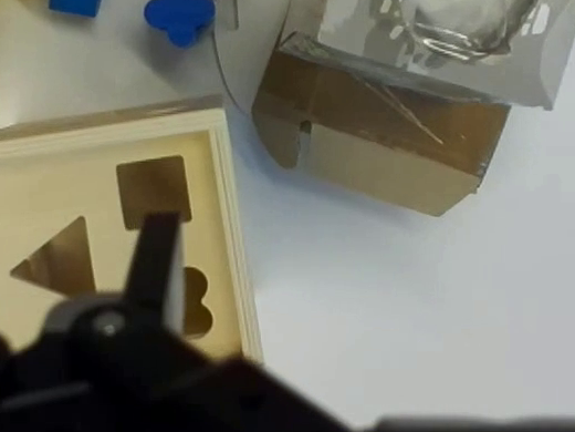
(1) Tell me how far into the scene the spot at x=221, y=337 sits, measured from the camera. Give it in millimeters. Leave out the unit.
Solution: 432
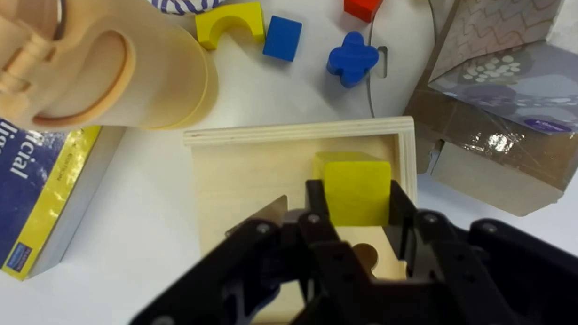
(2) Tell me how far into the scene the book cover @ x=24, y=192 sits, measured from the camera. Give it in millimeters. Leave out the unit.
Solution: 305
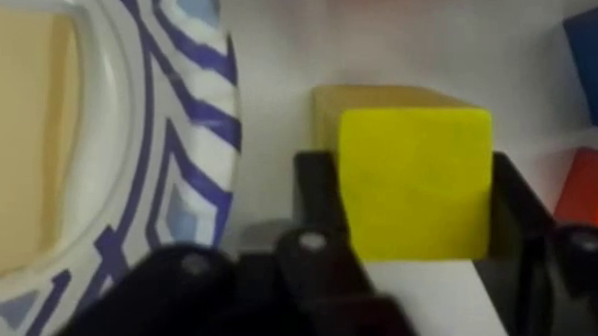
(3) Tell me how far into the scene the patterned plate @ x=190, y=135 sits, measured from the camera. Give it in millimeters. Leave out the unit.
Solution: 168
